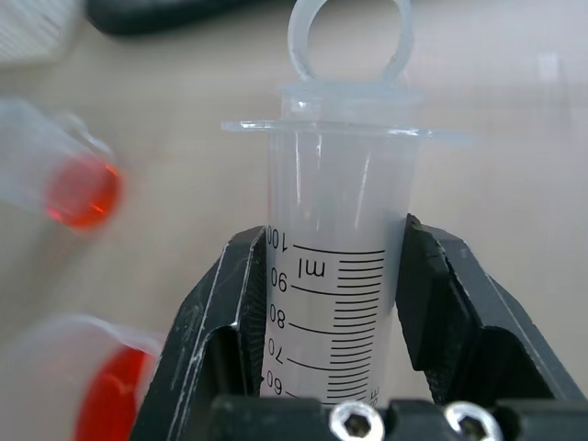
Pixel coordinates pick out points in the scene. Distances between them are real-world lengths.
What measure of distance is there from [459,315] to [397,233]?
2.5 cm

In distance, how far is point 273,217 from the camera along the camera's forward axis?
8.6 cm

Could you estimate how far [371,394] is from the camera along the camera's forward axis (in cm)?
9.6

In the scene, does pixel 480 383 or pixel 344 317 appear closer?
pixel 480 383

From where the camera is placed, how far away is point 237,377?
65 mm

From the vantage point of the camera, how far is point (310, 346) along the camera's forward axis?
0.289 feet

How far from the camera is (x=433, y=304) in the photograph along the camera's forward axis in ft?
0.227

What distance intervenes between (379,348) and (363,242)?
3.1 cm

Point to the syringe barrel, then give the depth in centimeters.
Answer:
(335, 211), 7.8 centimeters

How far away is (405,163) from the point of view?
78 mm

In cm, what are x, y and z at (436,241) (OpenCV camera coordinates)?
(3.1, 0.4, 7.7)

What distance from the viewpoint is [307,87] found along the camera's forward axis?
8.0 centimetres

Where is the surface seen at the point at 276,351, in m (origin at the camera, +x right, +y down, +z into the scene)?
(-0.003, 0.033, 0.092)

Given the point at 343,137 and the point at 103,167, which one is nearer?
the point at 343,137

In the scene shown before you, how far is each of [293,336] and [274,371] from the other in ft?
0.041

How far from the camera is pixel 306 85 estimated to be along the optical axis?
8.0cm

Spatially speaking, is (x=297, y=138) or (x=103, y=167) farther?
(x=103, y=167)

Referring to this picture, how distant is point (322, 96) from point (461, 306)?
0.167 feet
